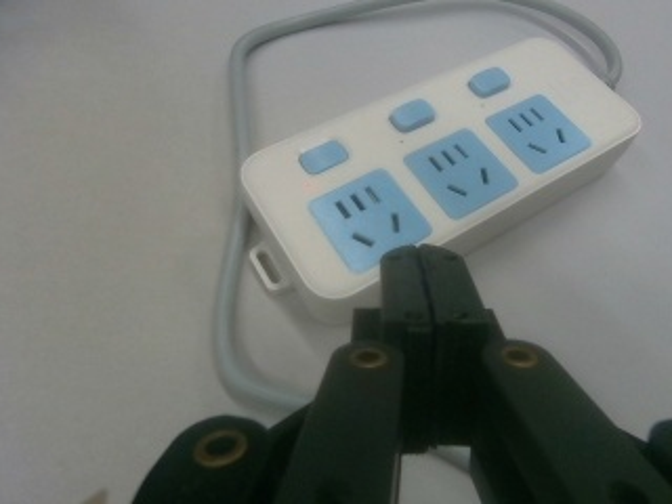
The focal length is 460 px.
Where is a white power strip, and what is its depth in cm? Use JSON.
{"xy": [437, 164], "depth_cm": 18.0}
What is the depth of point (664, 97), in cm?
25.2
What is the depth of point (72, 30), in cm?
24.2
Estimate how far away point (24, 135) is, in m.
0.21
